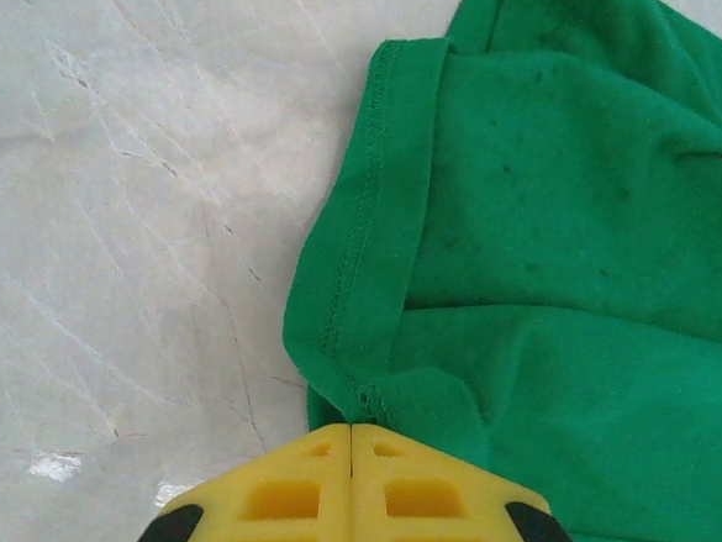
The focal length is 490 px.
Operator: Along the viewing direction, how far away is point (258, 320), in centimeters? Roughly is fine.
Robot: 15
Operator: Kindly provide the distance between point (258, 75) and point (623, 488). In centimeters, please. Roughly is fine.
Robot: 18
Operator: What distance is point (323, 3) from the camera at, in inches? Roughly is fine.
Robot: 6
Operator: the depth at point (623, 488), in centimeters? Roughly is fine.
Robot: 17
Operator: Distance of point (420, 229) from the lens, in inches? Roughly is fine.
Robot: 5
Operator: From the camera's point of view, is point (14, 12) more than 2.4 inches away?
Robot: Yes.
